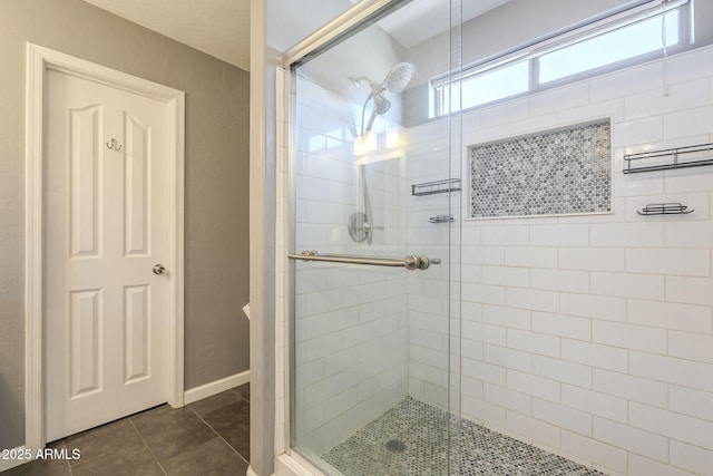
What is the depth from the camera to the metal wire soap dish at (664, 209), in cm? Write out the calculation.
Edges: (636, 211), (693, 209)
Real size parallel to the image plane ≈ 24.2 cm
Size in the image = √((693 − 636)² + (211 − 209)²) = 57 px
Focal length ≈ 310 px
Distance = focal length × real size ÷ size in the image = 310 × 24.2 ÷ 57 = 131.6 cm
